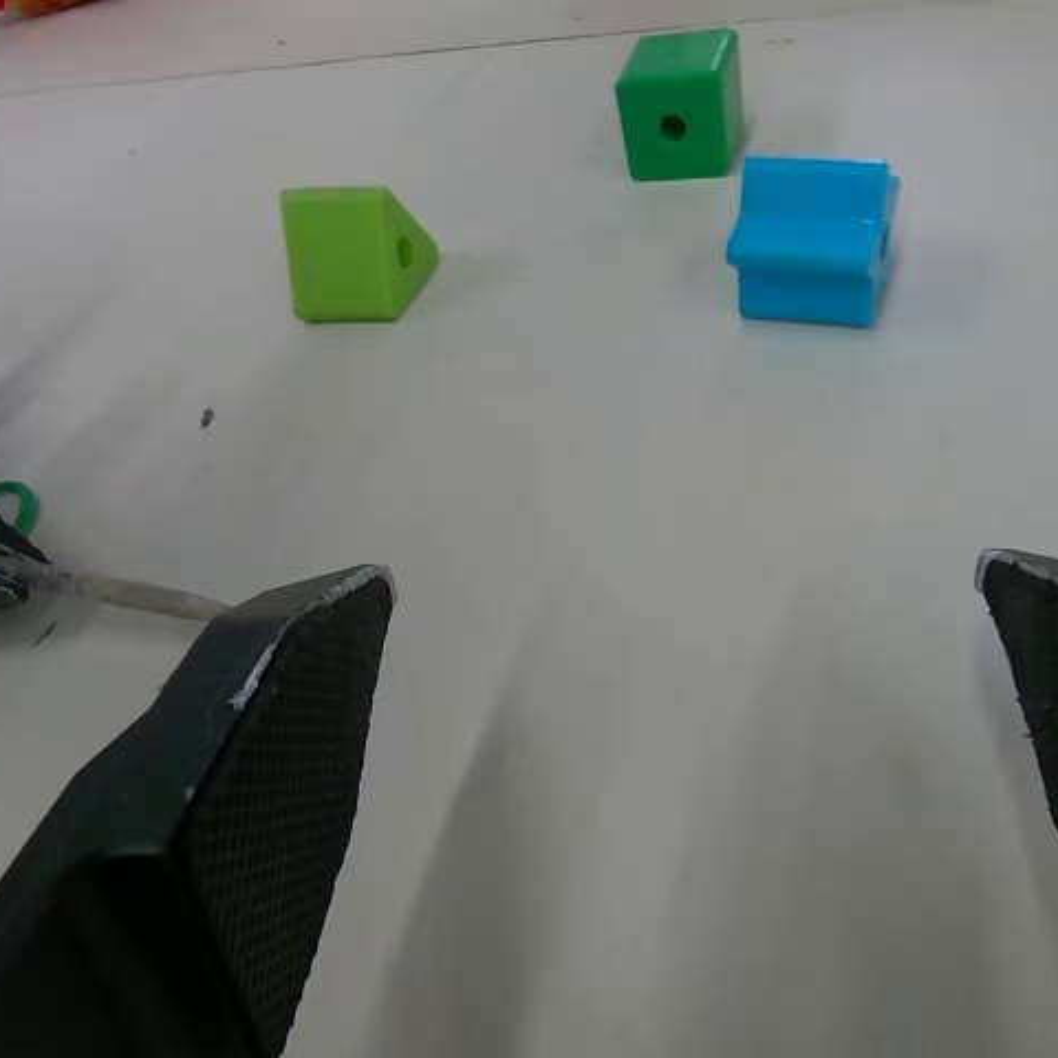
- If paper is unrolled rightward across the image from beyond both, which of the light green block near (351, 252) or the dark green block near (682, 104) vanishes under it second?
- the dark green block
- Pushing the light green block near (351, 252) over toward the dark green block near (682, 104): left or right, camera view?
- right
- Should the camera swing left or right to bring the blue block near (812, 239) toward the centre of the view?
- right
